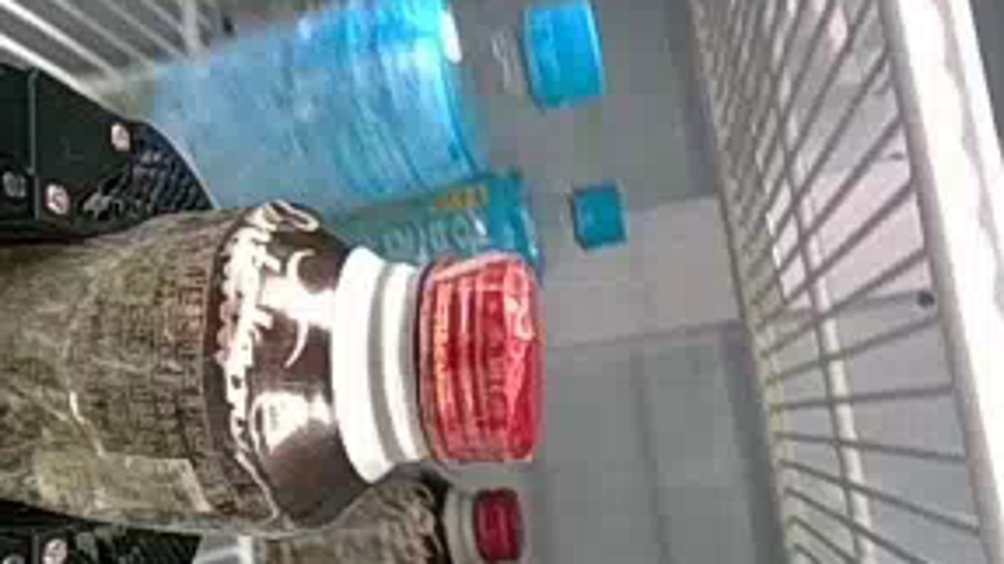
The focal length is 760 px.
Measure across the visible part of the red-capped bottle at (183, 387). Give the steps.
True span ≈ 5.2 cm
Endpoints: (183, 215), (183, 530)
Span in pixels = 530 - 215 = 315 px
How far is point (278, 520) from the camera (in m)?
0.121
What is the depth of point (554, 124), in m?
0.530
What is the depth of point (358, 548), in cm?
36.2
